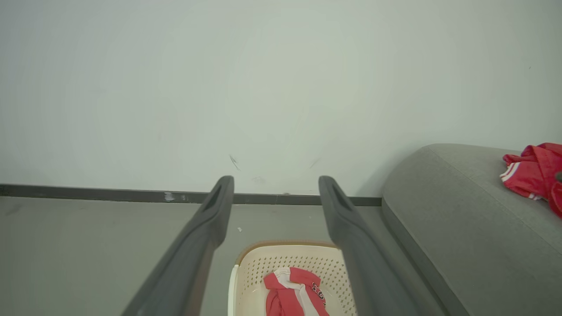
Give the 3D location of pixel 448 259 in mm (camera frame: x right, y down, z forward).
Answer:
(408, 257, 509)

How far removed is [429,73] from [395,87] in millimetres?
99

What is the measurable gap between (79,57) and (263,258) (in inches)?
23.67

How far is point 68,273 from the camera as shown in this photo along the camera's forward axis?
1.559 feet

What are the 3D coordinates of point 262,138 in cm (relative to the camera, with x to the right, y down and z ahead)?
(-5.2, -4.5, 63.4)

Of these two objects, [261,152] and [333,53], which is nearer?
[333,53]

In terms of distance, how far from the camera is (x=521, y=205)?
0.416 metres

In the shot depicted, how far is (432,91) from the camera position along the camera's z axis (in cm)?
61.2

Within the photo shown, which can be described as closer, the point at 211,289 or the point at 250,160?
the point at 211,289

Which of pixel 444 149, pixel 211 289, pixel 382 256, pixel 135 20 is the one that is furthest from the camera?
pixel 444 149

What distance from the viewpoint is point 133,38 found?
0.446 metres

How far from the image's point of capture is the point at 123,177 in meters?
0.643

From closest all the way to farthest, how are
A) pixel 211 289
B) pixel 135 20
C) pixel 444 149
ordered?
1. pixel 135 20
2. pixel 211 289
3. pixel 444 149

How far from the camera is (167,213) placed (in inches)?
26.44

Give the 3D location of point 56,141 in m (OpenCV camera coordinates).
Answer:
(-0.597, -0.034, 0.548)

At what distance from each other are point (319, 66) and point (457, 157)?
43.7 centimetres

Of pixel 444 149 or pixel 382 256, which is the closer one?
pixel 382 256

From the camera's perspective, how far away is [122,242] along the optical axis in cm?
56.8

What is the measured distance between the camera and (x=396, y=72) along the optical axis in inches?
22.37

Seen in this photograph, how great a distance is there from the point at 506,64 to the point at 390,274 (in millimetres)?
871

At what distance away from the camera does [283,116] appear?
1.973 ft

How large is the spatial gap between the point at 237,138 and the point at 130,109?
0.908 feet

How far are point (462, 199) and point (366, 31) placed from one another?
0.457 m
